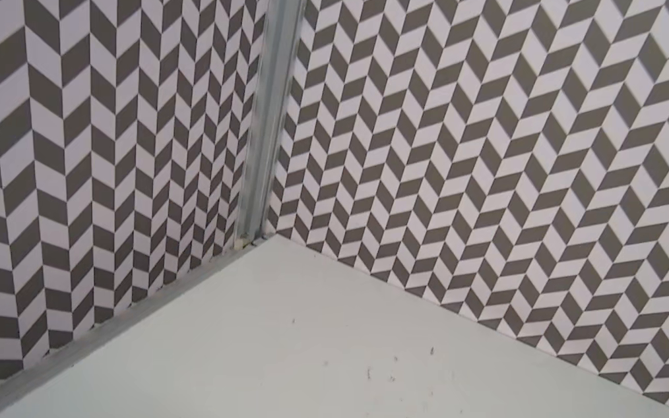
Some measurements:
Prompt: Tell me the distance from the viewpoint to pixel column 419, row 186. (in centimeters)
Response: 55.7

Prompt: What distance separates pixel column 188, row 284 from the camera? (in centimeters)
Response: 44.9

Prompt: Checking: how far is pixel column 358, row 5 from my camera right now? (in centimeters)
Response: 54.3

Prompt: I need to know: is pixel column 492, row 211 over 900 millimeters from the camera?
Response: no

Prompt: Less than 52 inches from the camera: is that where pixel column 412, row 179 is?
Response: yes

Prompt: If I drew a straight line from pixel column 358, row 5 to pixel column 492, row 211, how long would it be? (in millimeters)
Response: 263

